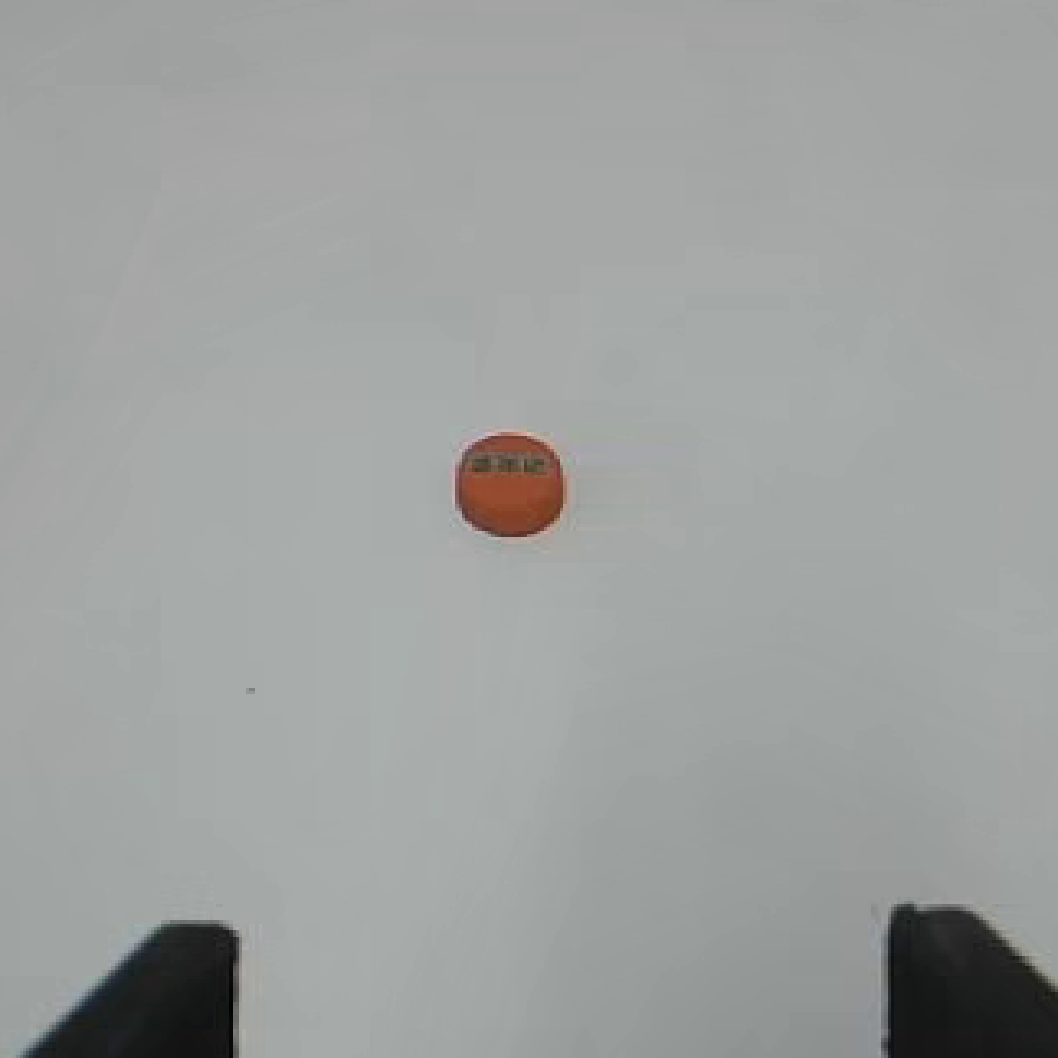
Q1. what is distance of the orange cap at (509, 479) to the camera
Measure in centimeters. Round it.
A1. The camera is 43 cm from the orange cap at (509, 479).

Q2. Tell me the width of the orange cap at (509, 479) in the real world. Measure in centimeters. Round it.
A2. Somewhere near 3 cm.

